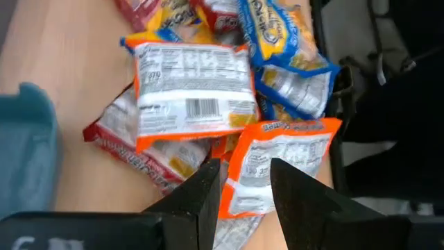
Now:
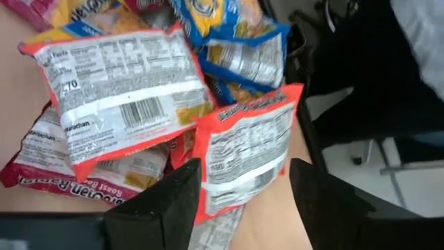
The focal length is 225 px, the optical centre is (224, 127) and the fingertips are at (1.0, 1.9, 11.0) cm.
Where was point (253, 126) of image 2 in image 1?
[290, 144]
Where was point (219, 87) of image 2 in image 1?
[266, 105]
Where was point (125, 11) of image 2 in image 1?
[203, 28]
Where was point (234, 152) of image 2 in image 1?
[268, 162]
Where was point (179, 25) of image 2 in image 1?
[246, 47]
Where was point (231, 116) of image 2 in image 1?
[273, 129]
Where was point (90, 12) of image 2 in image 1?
[176, 23]
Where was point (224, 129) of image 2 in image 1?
[265, 139]
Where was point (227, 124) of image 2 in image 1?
[269, 136]
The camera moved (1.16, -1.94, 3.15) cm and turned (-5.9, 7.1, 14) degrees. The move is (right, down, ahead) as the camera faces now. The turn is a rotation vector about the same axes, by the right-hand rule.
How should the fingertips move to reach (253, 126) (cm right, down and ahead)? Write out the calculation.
Match in image 1: (290, 144)
Lens distortion: small
With the camera's turn undone = (290, 144) rotated by (5.9, -7.1, -14) degrees = (260, 108)
Parallax in y = 108 - 126 = -18 px
Pixels from centre = 108 - 127 = -19 px
Depth = (focal length × move down - pixels from centre × move ahead) / parallax = (225 × (-1.94) - (-19) × 3.15) / (-18) = (-436.5 - (-59.85)) / (-18) = -376.65 / (-18) = 20.9 cm
Right of the camera = (x - centre x) × depth / focal length = (253 - 224) × 20.9 / 225 = 2.7 cm
Down from the camera = (y - centre y) × depth / focal length = (126 - 127) × 20.9 / 225 = -0.1 cm
From the fingertips = (right, down, depth) - fingertips = (2.7, -0.1, 20.9) - (1.0, 1.9, 11.0) = (1.7, -2.0, 9.9) cm
Is that point where the fingertips would close? no
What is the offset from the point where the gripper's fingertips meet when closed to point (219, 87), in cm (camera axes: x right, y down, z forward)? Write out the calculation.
Match in image 1: (266, 105)
Lens distortion: small
With the camera's turn undone = (266, 105) rotated by (5.9, -7.1, -14) degrees = (229, 76)
Parallax in y = 76 - 87 = -11 px
Pixels from centre = 76 - 127 = -51 px
Depth = (focal length × move down - pixels from centre × move ahead) / parallax = (225 × (-1.94) - (-51) × 3.15) / (-11) = (-436.5 - (-160.65)) / (-11) = -275.85 / (-11) = 25.1 cm
Right of the camera = (x - centre x) × depth / focal length = (219 - 224) × 25.1 / 225 = -0.6 cm
Down from the camera = (y - centre y) × depth / focal length = (87 - 127) × 25.1 / 225 = -4.5 cm
From the fingertips = (right, down, depth) - fingertips = (-0.6, -4.5, 25.1) - (1.0, 1.9, 11.0) = (-1.6, -6.4, 14.1) cm
Is that point where the fingertips would close? no
